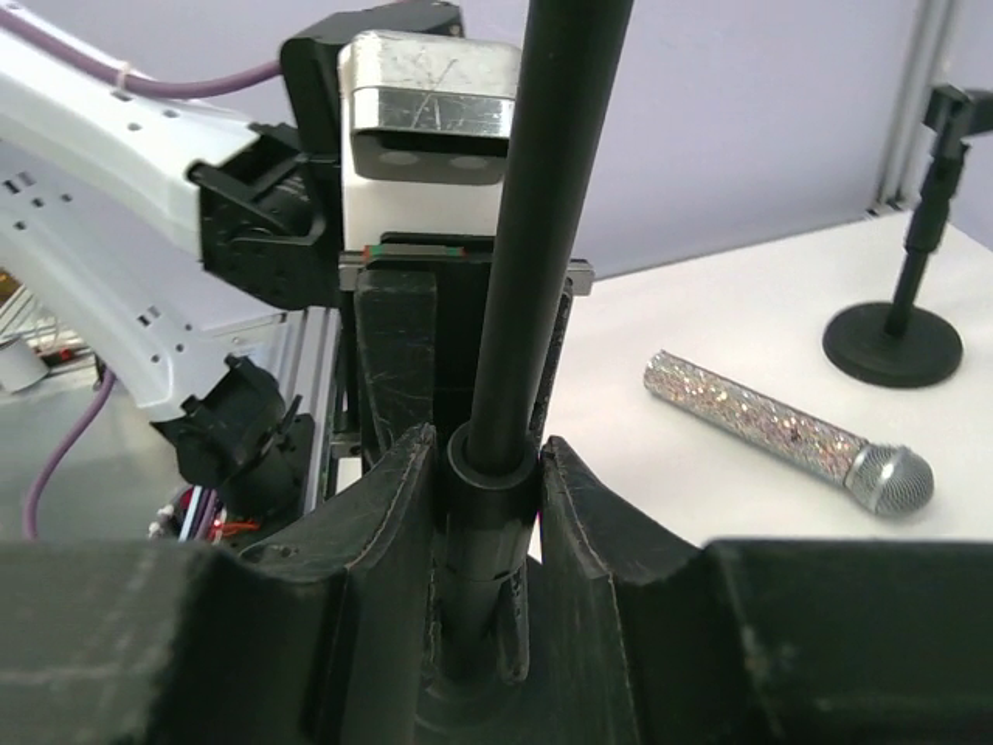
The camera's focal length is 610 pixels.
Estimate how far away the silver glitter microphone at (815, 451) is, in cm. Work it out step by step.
Real size ≈ 22.9 cm
Edges: (643, 382), (930, 497)
Size in pixels = √((930 - 643)² + (497 - 382)²) = 309 px
Distance = focal length × real size / size in pixels = 610 × 22.9 / 309 = 45.2 cm
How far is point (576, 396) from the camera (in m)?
0.584
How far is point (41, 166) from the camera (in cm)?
37.2
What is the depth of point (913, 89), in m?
0.685
